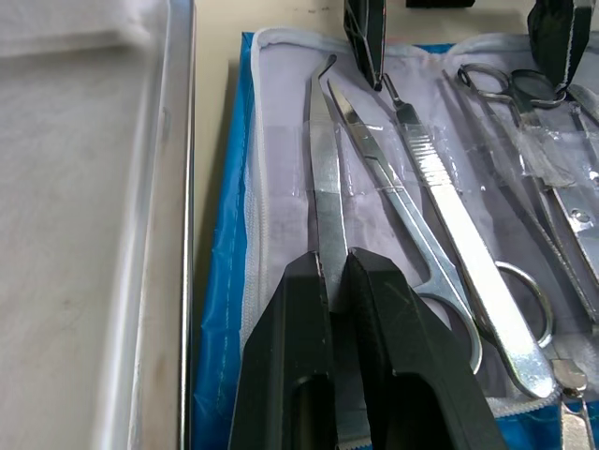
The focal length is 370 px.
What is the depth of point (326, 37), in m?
0.161
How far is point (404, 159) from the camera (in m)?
0.128
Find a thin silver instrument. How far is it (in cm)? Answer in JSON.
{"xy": [529, 369], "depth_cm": 8.6}
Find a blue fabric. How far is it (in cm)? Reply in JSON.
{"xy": [533, 430], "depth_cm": 8.2}
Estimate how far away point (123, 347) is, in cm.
9.9
